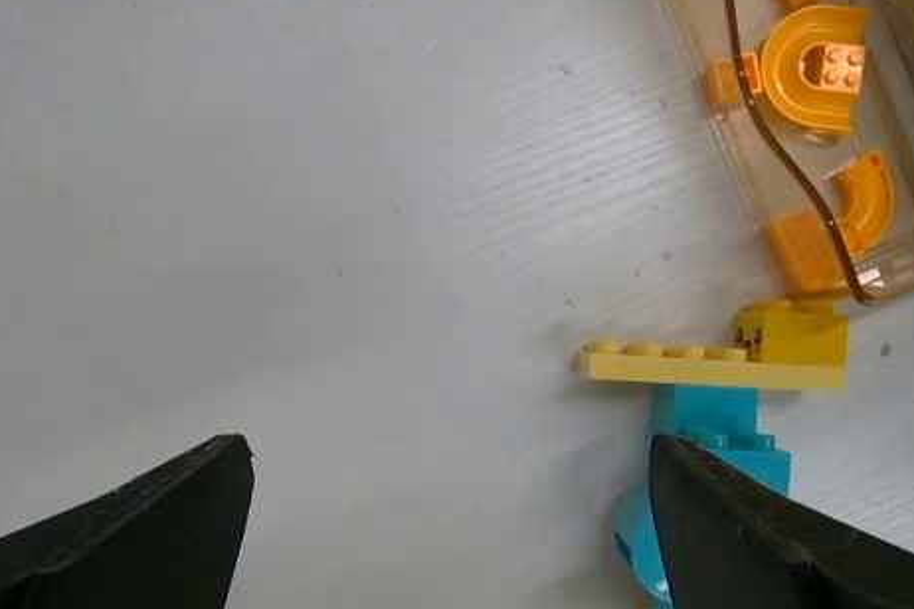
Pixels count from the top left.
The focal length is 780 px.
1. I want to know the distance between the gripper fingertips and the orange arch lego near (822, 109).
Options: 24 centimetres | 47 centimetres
24 centimetres
